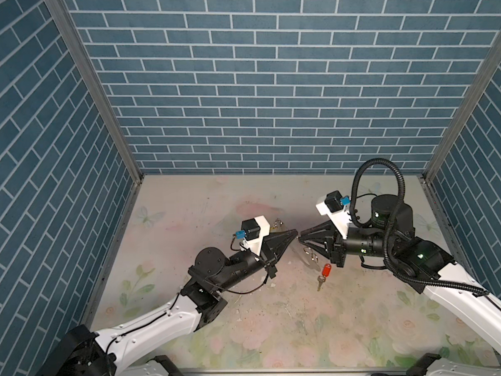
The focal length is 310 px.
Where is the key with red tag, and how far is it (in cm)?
(326, 272), 96.6 cm
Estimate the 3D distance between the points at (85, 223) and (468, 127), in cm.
127.9
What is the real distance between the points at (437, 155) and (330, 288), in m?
0.679
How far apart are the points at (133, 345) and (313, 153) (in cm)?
91.0
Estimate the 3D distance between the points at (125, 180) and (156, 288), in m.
0.492
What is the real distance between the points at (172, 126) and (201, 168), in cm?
21.8
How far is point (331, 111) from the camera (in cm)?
104.6
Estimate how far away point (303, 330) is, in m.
0.854
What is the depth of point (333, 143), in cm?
115.1
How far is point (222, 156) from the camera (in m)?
1.205
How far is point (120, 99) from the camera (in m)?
1.004
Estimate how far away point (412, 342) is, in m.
0.839
